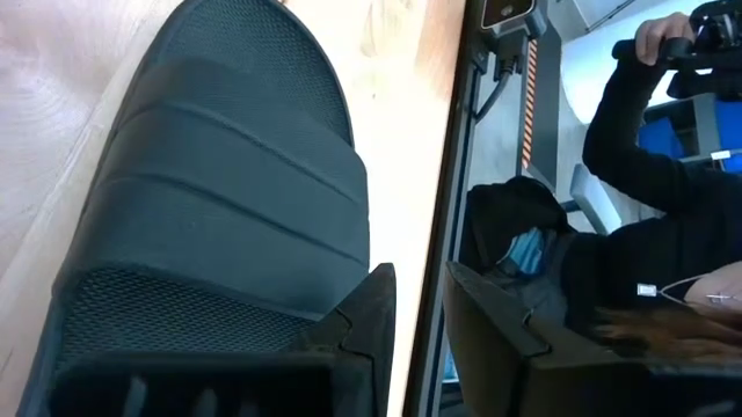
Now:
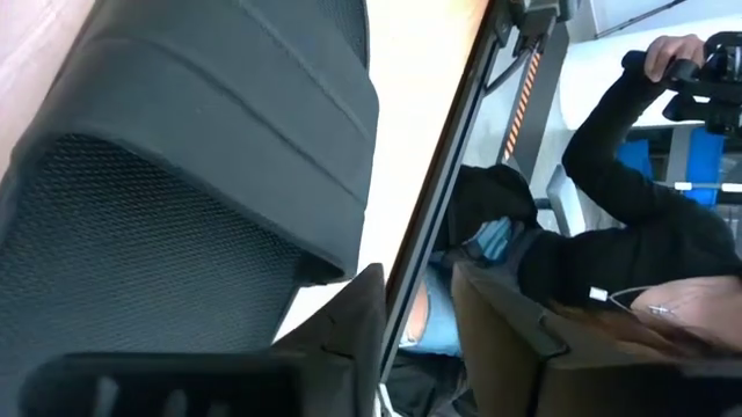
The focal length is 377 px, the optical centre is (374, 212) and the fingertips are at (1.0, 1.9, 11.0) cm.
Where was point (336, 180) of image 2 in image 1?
[335, 249]
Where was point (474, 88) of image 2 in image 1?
[464, 118]
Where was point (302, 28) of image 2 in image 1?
[278, 126]
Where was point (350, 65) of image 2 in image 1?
[332, 144]
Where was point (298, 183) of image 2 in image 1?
[298, 262]
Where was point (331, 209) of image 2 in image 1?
[333, 276]
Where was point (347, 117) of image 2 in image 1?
[336, 191]
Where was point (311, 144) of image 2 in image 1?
[305, 224]
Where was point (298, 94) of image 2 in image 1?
[285, 184]
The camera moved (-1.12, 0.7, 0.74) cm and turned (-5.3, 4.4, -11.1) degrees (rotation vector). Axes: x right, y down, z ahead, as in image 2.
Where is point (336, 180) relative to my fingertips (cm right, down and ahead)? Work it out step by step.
Same point in image 1: (335, 249)
Lens distortion: small
Without the rotation = (335, 249) rotated by (5.3, -4.4, 11.1) degrees = (303, 203)
Shift in x = 303 - 336 = -33 px
Pixels from centre = 303 - 374 = -71 px
Depth = (focal length × move right - pixels from centre × move ahead) / shift = (377 × (-1.12) - (-71) × 0.74) / (-33) = (-422.24 - (-52.54)) / (-33) = -369.7 / (-33) = 11.2 cm
Right of the camera = (x - centre x) × depth / focal length = (336 - 374) × 11.2 / 377 = -1.1 cm
Down from the camera = (y - centre y) × depth / focal length = (180 - 212) × 11.2 / 377 = -1.0 cm
Offset = (right, down, depth) - fingertips = (-1.1, -1.0, 11.2) - (1.0, 1.9, 11.0) = (-2.1, -2.9, 0.2) cm
Is that point where the fingertips would close? no
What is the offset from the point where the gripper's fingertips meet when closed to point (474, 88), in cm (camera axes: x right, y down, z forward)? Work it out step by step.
Same point in image 1: (464, 118)
Lens distortion: small
Without the rotation = (464, 118) rotated by (5.3, -4.4, 11.1) degrees = (456, 99)
Shift in x = 456 - 474 = -18 px
Pixels from centre = 456 - 374 = 82 px
Depth = (focal length × move right - pixels from centre × move ahead) / shift = (377 × (-1.12) - 82 × 0.74) / (-18) = (-422.24 - 60.68) / (-18) = -482.92 / (-18) = 26.8 cm
Right of the camera = (x - centre x) × depth / focal length = (474 - 374) × 26.8 / 377 = 7.1 cm
Down from the camera = (y - centre y) × depth / focal length = (88 - 212) × 26.8 / 377 = -8.8 cm
Offset = (right, down, depth) - fingertips = (7.1, -8.8, 26.8) - (1.0, 1.9, 11.0) = (6.1, -10.7, 15.8) cm
Is that point where the fingertips would close? no
